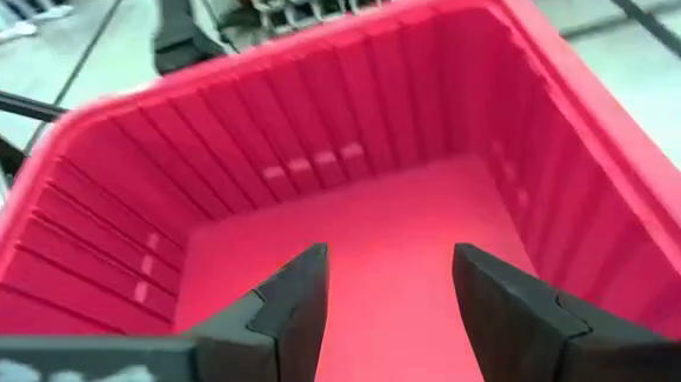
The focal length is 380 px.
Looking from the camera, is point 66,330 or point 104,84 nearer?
point 66,330

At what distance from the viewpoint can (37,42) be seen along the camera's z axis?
3414mm

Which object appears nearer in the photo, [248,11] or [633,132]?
[633,132]

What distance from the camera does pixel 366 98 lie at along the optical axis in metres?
0.38

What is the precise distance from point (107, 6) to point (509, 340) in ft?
14.41

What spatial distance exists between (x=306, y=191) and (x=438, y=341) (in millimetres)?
231

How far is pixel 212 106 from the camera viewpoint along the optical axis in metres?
0.37

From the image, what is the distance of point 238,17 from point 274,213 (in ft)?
7.93

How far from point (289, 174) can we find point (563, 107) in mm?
301

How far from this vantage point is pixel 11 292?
283 millimetres

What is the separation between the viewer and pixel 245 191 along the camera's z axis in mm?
462

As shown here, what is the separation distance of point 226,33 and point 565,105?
274.5 cm

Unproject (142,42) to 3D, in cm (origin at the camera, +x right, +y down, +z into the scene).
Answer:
(-143.5, -107.8, 280.2)

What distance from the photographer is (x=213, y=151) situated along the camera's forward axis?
411 millimetres

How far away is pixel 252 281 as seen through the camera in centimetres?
43.6

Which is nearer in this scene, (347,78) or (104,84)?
(347,78)

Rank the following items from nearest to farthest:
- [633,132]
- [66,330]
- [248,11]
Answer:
1. [633,132]
2. [66,330]
3. [248,11]

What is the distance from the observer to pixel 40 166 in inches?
13.26

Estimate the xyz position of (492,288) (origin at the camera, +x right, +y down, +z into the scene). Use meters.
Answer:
(0.032, 0.021, 0.079)

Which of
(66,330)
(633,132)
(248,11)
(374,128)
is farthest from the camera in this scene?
(248,11)

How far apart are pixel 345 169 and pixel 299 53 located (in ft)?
0.52

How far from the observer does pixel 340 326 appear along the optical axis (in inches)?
14.69

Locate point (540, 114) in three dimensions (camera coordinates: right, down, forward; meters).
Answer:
(0.135, -0.051, 0.250)
